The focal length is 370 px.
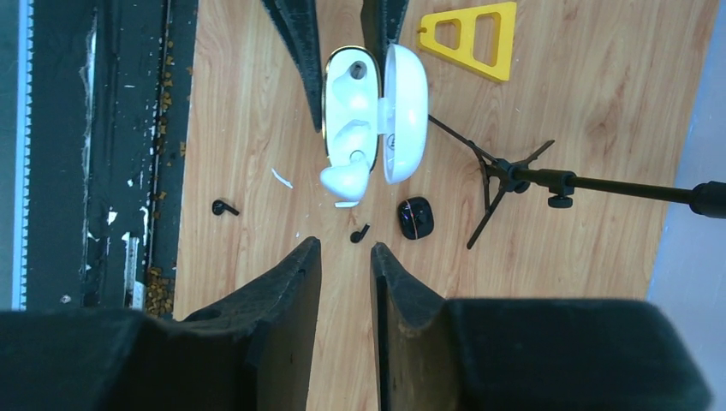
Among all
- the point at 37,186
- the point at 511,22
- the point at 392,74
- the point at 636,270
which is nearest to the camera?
the point at 392,74

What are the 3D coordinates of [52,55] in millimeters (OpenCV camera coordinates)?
(-315, -152, 374)

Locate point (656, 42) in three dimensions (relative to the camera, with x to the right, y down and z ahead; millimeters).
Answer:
(428, -232, 524)

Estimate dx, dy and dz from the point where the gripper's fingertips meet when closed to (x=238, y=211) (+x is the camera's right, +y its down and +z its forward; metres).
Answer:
(-0.137, -0.008, 0.285)

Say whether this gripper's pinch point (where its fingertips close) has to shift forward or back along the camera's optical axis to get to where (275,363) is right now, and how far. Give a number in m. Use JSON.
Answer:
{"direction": "back", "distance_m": 0.074}

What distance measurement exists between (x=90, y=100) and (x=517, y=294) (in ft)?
1.950

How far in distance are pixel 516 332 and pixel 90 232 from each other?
49.1 cm

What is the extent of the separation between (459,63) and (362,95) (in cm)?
36.0

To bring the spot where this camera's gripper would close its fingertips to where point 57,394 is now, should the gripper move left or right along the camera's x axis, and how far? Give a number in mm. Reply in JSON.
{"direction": "left", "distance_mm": 18}

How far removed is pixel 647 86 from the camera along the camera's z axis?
1.745ft

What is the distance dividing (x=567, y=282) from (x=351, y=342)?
0.338 metres

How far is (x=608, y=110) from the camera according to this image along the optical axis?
525 mm

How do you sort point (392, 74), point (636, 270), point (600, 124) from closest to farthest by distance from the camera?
point (392, 74) < point (600, 124) < point (636, 270)

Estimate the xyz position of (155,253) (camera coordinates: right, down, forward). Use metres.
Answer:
(-0.248, 0.060, 0.445)

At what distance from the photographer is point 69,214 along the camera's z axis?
399 millimetres

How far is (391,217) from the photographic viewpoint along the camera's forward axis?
481mm

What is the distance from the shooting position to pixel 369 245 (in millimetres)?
480

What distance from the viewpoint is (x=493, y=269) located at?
524 mm

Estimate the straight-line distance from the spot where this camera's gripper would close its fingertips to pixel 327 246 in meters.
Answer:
0.323

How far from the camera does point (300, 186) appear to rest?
0.451 metres

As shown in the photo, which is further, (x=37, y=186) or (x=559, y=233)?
(x=559, y=233)

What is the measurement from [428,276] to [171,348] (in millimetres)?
485

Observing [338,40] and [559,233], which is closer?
[338,40]

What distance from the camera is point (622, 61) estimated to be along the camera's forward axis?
51.7 cm

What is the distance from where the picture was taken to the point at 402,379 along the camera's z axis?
0.057 m

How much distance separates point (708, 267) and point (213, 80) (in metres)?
0.705
